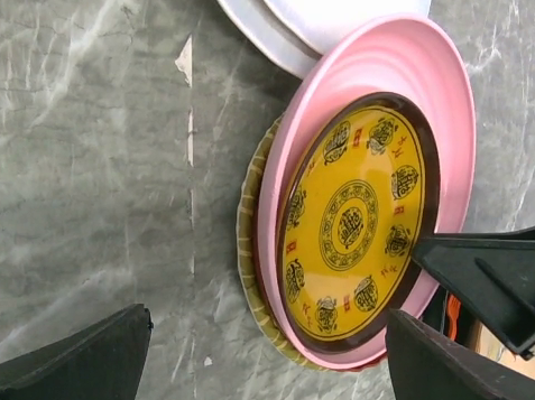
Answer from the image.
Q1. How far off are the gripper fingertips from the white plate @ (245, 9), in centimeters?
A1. The white plate @ (245, 9) is located 14.1 cm from the end effector's fingertips.

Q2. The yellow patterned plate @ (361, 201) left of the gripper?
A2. No.

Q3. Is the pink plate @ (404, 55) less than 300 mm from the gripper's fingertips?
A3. Yes.

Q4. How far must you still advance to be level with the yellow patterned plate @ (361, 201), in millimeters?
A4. Along where the gripper points, the separation between its tips and the yellow patterned plate @ (361, 201) is 117 mm.

